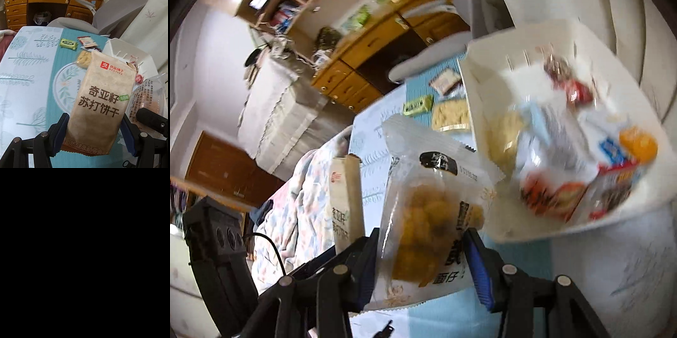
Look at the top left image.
depth order the grey chair located at (109, 15) vs the beige cracker packet located at (103, 100) - farther: grey chair
farther from camera (the green wrapped snack located at (68, 43) vs the white bin located at (127, 51)): white bin
the beige cracker packet located at (103, 100) width estimate (cm): 5.6
